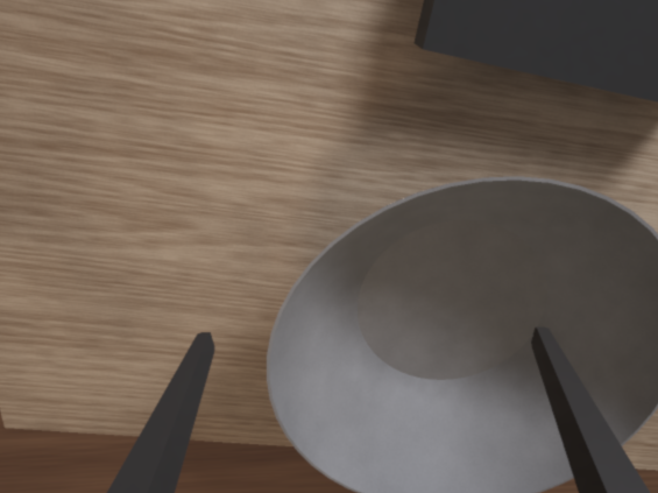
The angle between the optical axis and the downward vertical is 27°.
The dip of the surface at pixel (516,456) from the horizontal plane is 56°.
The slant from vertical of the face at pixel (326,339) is 40°.
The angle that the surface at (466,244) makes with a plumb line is 90°.
